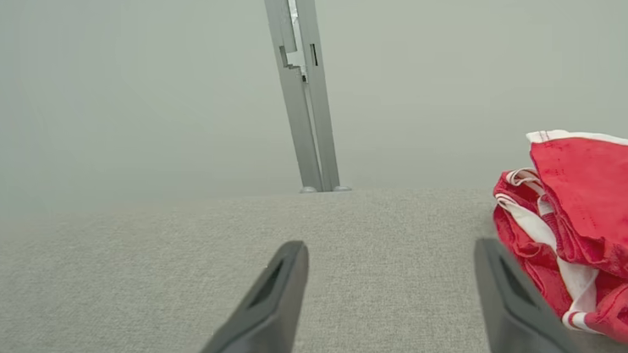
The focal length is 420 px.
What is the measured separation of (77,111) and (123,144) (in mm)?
98

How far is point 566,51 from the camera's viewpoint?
0.651 metres

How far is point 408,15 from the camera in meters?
0.682

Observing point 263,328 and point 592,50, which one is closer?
point 263,328

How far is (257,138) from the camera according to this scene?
82.3 centimetres

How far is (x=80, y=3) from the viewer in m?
0.779

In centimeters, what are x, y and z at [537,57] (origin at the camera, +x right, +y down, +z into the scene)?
(36.8, -19.8, 66.5)

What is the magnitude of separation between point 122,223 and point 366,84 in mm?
443

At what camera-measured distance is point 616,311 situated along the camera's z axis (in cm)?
21.0

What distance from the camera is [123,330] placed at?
1.073 feet

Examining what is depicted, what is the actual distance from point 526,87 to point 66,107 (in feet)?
2.777

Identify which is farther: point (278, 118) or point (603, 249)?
point (278, 118)

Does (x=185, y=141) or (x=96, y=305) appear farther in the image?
(x=185, y=141)

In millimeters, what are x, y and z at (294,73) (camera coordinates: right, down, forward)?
(-32, -178, 759)

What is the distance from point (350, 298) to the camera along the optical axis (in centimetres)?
31.3

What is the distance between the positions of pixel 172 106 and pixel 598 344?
77.5 centimetres

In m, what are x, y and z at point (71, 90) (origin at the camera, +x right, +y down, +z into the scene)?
(-0.446, -0.157, 0.852)

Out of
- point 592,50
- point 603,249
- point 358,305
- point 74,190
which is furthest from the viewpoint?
point 74,190

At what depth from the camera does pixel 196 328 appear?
0.313m

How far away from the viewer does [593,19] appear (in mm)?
627

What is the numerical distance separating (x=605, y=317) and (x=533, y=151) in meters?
0.153

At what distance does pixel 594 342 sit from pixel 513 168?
560mm

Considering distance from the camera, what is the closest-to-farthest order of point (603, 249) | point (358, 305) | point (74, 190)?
point (603, 249), point (358, 305), point (74, 190)
